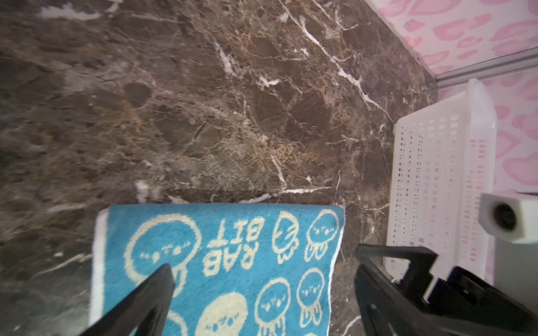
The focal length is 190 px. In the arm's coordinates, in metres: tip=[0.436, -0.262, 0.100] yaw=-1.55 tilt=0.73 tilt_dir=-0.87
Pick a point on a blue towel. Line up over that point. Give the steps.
Blue towel: at (251, 257)
Going straight down, the gripper lands at: (208, 232)
Offset right in the picture ~ 0.044 m
Offset up in the picture ~ -0.034 m
Picture right, in the arm's axes = (cos(yaw), sin(yaw)) = (cos(-1.55), sin(-1.55)) = (0.021, -1.000)
Picture up, in the arm's axes = (-sin(yaw), cos(yaw)) = (1.000, 0.021)
Move = offset right * picture right + offset up * picture up = 0.044 * (0.021, -1.000) + (-0.034) * (1.000, 0.021) = (-0.033, -0.045) m
New position = tip + move = (0.436, -0.262) + (-0.033, -0.045) = (0.403, -0.307) m
Length of the move = sqrt((-0.033)**2 + (-0.045)**2) = 0.056 m
Lined up before the move (within 0.02 m)? 0.056 >= 0.02, so no
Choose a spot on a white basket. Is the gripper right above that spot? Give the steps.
White basket: at (443, 160)
Going straight down, the gripper lands at: (208, 232)
Offset right in the picture ~ 0.334 m
Offset up in the picture ~ 0.054 m
Picture right, in the arm's axes = (cos(yaw), sin(yaw)) = (cos(-1.55), sin(-1.55)) = (0.021, -1.000)
Picture up, in the arm's axes = (-sin(yaw), cos(yaw)) = (1.000, 0.021)
Move = offset right * picture right + offset up * picture up = 0.334 * (0.021, -1.000) + 0.054 * (1.000, 0.021) = (0.061, -0.333) m
New position = tip + move = (0.436, -0.262) + (0.061, -0.333) = (0.497, -0.595) m
Length of the move = sqrt(0.061**2 + (-0.333)**2) = 0.339 m
Lined up (within 0.02 m)? 0.339 >= 0.02, so no
